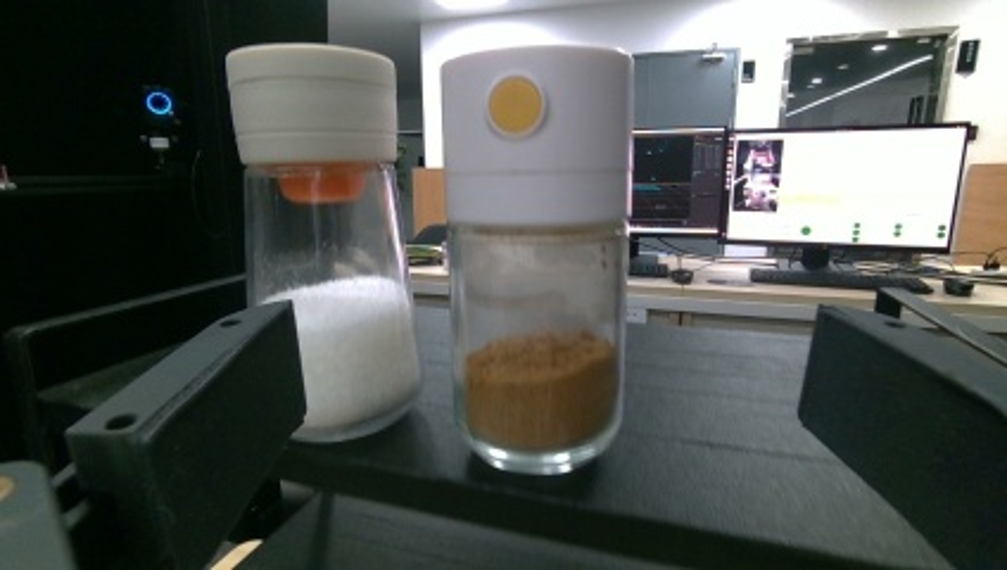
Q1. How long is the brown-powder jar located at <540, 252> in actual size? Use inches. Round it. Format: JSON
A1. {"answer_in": 5}

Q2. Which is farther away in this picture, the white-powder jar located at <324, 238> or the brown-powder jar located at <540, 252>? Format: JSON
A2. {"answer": "white-powder jar"}

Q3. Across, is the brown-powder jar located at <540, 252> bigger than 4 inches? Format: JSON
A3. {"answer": false}

